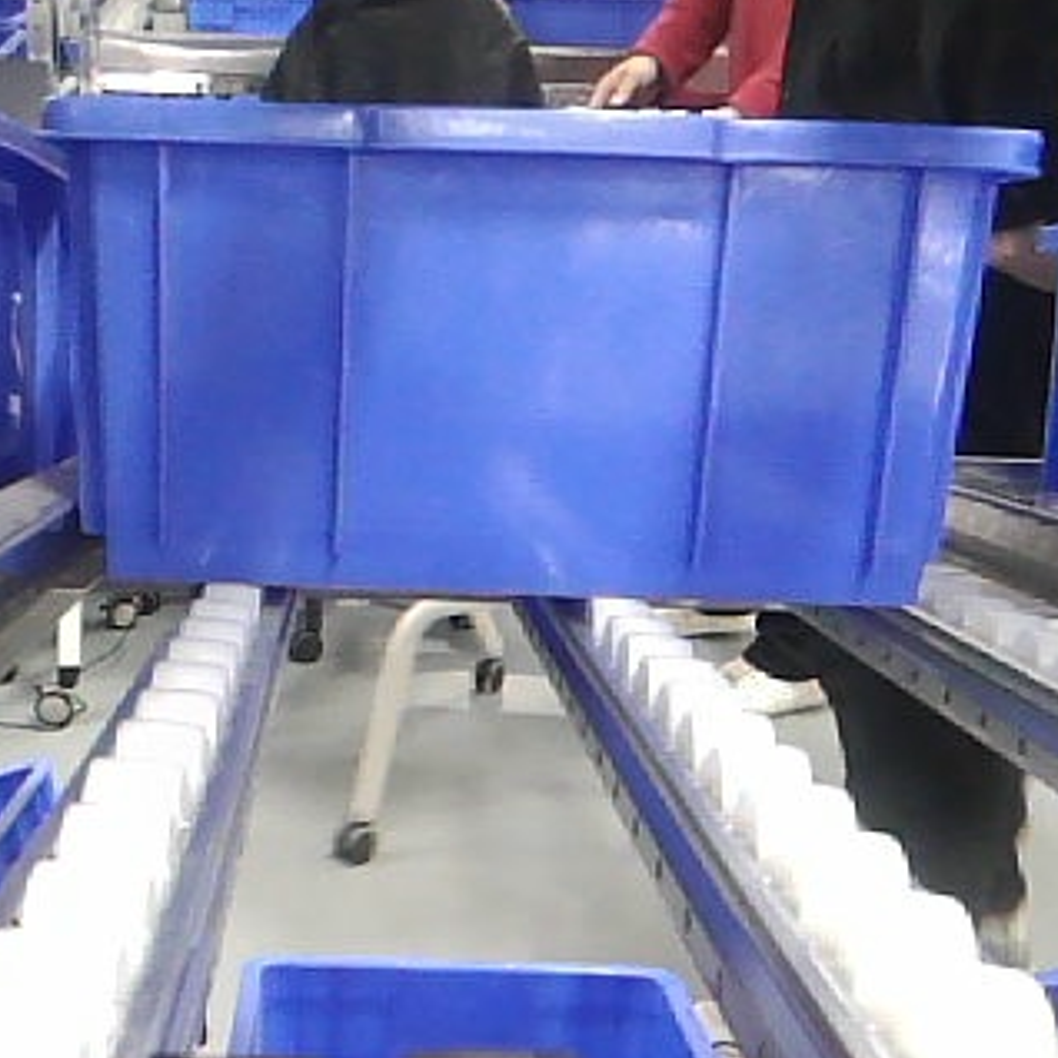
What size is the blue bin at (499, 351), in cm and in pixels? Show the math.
Physical size ≈ 32.4 cm
Edge pixels: (76, 337), (964, 368)
Apparent size = √((964 − 76)² + (368 − 337)²) = 889 px
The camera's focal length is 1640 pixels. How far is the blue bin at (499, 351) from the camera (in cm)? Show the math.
Distance from the camera = focal length × physical size / apparent size = 1640 × 32.4 / 889 = 59.8 cm
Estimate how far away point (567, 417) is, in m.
0.603
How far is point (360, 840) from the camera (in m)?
2.217
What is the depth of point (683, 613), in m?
0.628
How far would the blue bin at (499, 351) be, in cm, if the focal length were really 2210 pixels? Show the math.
Distance from the camera = focal length × physical size / apparent size = 2210 × 32.4 / 889 = 80.5 cm
